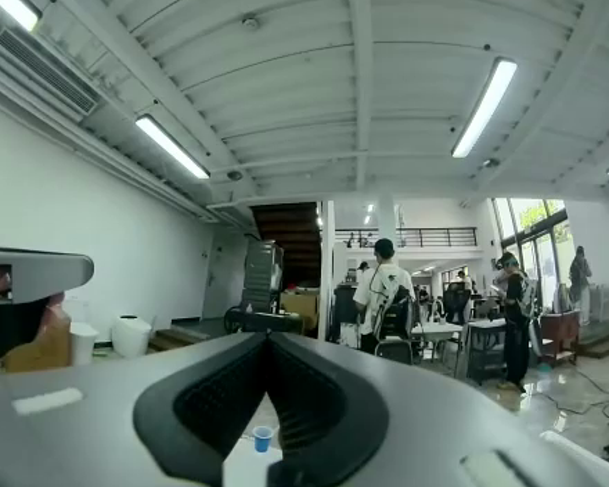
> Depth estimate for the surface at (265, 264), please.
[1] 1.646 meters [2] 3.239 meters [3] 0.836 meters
2
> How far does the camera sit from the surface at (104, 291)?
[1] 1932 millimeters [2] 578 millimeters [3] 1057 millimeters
1
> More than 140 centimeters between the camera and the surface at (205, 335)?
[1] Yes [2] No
1
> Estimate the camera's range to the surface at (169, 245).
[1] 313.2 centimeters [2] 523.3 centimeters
1
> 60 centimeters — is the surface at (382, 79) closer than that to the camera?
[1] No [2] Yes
1
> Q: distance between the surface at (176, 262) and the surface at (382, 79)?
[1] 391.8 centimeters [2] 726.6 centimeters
1
